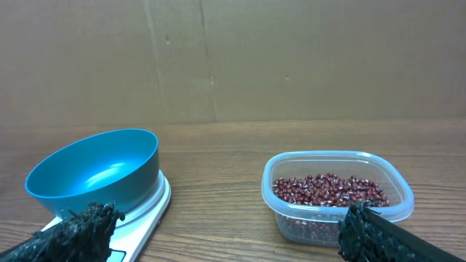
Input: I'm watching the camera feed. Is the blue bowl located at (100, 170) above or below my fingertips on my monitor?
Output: above
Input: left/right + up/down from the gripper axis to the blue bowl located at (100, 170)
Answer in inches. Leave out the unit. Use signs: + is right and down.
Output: [-9, 6]
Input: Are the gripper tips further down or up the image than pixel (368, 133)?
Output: down
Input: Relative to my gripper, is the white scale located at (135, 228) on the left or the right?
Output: left
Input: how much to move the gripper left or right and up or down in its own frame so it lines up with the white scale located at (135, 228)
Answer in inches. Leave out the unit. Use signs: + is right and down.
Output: [-5, 7]
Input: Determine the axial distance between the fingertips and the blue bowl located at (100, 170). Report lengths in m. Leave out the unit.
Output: 0.26
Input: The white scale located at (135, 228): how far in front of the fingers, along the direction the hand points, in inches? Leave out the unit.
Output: 6
